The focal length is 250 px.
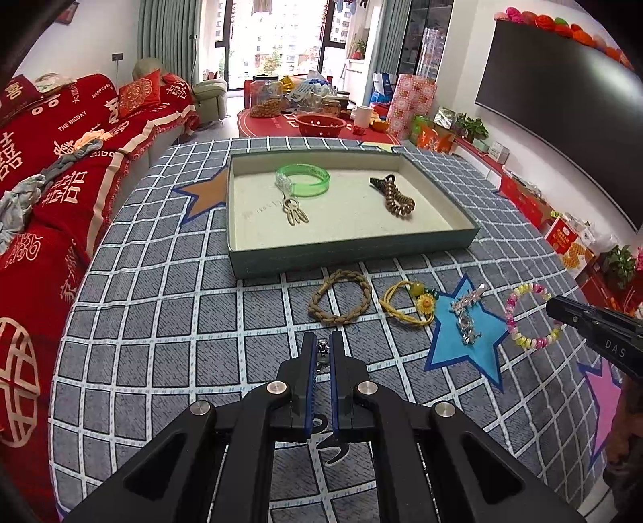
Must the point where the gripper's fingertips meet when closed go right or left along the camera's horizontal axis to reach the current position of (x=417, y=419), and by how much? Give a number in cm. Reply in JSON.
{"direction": "right", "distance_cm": 3.0}

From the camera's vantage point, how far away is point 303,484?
0.12 metres

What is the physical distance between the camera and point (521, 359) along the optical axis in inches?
7.38

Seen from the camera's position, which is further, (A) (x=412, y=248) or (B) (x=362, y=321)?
(A) (x=412, y=248)

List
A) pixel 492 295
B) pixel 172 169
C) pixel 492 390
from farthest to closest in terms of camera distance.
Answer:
pixel 172 169, pixel 492 295, pixel 492 390

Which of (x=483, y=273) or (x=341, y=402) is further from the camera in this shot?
(x=483, y=273)

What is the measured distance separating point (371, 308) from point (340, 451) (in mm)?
121

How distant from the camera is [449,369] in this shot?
7.05 inches

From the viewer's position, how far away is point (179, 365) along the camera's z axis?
0.16 meters

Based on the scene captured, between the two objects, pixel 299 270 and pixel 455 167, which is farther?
pixel 455 167

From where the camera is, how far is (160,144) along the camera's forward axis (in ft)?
3.88

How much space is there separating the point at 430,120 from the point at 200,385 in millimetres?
2856

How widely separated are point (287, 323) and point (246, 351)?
0.04 m

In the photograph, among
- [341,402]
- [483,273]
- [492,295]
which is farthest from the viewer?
[483,273]

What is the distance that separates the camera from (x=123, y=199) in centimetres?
80.3

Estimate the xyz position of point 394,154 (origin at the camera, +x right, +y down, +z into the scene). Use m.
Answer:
(0.123, -0.211, 0.385)

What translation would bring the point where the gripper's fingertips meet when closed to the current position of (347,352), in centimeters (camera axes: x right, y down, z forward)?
(1.8, 2.4, 5.2)

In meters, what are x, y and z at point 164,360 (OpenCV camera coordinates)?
(-0.124, 0.066, 0.155)

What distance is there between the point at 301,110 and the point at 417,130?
1.70 meters

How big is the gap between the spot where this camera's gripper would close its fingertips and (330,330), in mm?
64

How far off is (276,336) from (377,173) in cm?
32.4

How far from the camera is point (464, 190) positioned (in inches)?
16.55

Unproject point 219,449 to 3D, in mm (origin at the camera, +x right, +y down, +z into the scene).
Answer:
(-34, 56, 60)

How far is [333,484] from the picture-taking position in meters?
0.12

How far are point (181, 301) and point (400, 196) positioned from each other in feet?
0.98

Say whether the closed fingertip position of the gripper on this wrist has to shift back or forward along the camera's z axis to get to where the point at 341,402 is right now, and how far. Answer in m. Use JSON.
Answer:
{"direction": "back", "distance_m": 0.056}

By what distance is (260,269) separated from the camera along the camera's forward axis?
21.1 cm
